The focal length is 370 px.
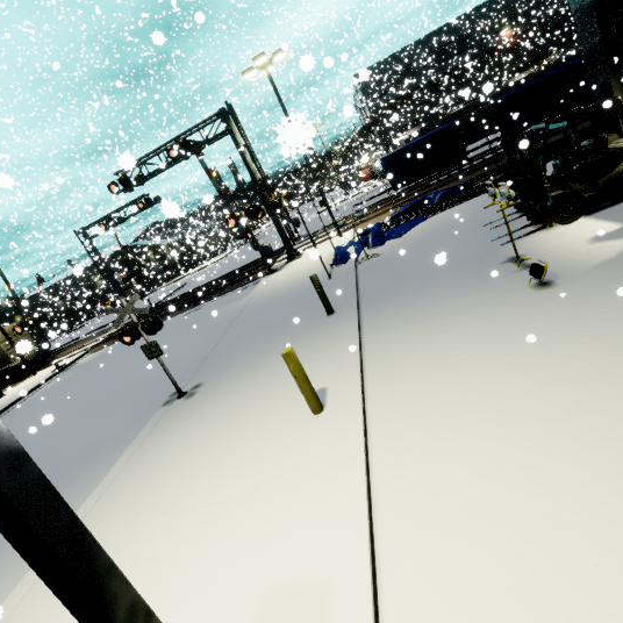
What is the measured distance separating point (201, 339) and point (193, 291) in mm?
18325

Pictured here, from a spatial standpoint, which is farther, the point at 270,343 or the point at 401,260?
the point at 401,260

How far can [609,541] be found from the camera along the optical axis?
2.95m

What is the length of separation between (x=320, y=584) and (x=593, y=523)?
2325 mm

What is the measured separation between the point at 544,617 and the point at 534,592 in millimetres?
167

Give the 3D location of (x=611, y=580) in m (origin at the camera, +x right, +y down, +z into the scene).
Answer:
(2.09, 1.87, 2.74)

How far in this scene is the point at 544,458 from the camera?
3.77m

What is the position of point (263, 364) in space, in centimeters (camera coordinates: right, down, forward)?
(-117, 125, 891)

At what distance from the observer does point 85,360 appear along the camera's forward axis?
24223 mm

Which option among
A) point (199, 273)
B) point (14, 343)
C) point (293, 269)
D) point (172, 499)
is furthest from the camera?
point (199, 273)

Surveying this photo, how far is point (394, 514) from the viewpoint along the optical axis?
13.0ft

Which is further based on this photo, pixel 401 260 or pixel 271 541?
pixel 401 260

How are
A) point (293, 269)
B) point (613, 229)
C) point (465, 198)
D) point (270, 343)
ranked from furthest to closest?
point (293, 269) → point (465, 198) → point (270, 343) → point (613, 229)

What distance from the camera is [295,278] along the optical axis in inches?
647

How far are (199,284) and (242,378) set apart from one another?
2970 centimetres

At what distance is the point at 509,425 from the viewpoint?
14.1ft

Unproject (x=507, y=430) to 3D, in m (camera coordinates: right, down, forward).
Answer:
(2.17, 1.32, 4.27)

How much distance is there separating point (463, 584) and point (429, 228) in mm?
12973

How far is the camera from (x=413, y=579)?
3301mm

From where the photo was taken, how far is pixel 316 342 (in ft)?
28.5

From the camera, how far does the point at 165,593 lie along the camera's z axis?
13.5 ft

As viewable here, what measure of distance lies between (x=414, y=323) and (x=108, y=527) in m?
6.32

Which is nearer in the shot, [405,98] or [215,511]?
[215,511]
